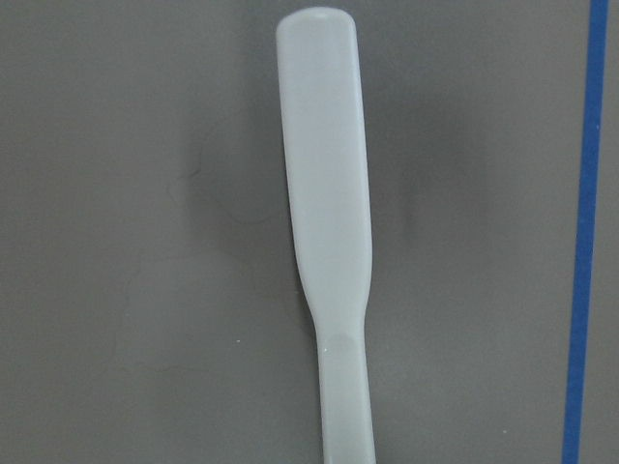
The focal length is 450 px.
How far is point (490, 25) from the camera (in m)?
0.258
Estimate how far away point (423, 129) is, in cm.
26.4
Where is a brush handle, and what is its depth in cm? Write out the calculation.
Position in the image: (329, 213)
Edge pixels: (293, 239), (371, 233)
Size in pixels = √((371 - 293)² + (239 - 233)²) = 78 px
True size ≈ 4.0 cm
Distance from the camera = focal length · true size / size in pixels = 450 · 4.0 / 78 = 23.1 cm
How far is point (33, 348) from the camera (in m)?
0.288
